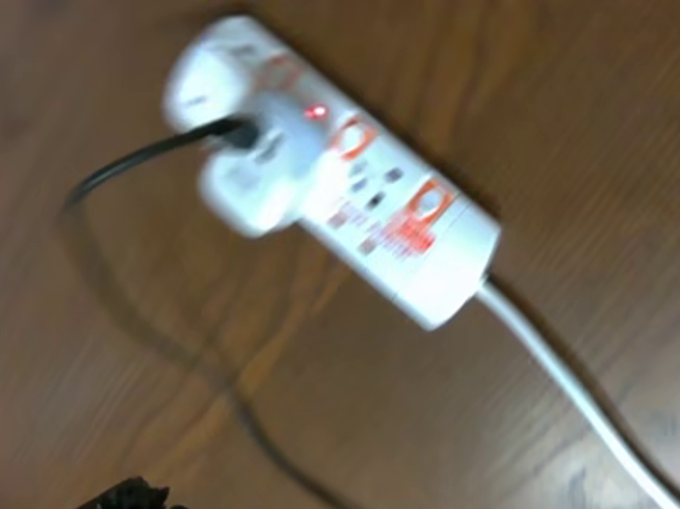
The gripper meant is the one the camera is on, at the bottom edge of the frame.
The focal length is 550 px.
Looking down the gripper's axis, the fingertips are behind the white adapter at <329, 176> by 0.23 metres.
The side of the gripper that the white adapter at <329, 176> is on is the left.
